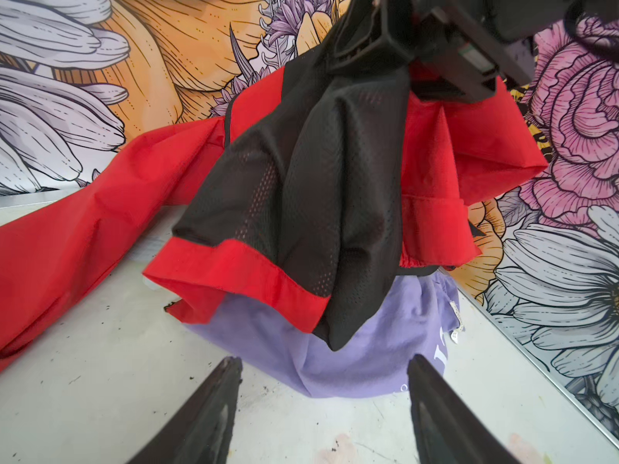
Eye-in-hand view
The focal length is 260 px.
Input: Which direction in the image should the white fabric flower at (606,300) move to be in line with the gripper? Select right or left.
(A) right (B) left
Output: (B)
Input: To line up with the lavender cloth at (363,371), does the gripper go right or left?
(A) right (B) left
Output: (A)
Input: gripper goes 7.1 cm forward, fingertips short of the lavender cloth at (363,371)?
(A) No (B) Yes
Output: (B)
